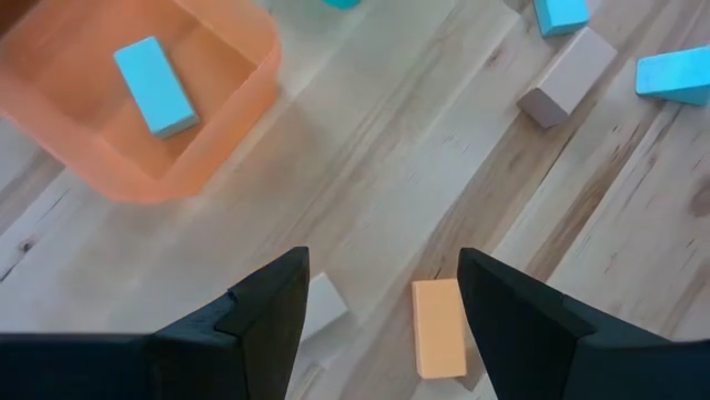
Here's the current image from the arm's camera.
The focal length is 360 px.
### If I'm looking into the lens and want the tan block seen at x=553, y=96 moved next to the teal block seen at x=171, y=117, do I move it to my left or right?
right

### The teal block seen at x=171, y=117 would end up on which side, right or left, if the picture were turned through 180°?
right

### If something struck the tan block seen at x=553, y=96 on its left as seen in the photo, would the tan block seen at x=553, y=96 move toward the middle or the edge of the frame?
the edge

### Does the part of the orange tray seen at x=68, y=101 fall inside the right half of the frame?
no

